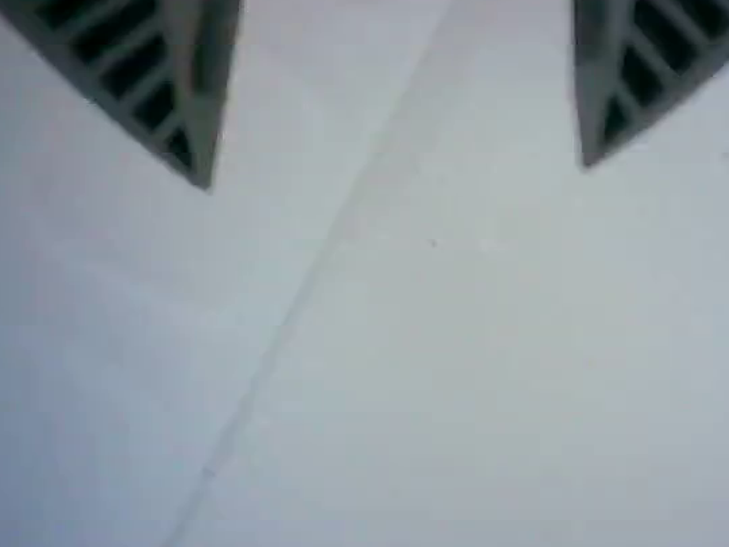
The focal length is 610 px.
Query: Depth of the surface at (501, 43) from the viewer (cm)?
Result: about 26.0 centimeters
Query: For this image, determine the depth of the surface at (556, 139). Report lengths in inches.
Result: about 10.3 inches
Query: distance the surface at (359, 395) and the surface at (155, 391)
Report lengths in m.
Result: about 0.088 meters
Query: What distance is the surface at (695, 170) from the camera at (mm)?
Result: about 263 millimeters
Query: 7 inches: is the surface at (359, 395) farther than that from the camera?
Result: yes
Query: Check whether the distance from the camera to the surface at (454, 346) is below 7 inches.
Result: no
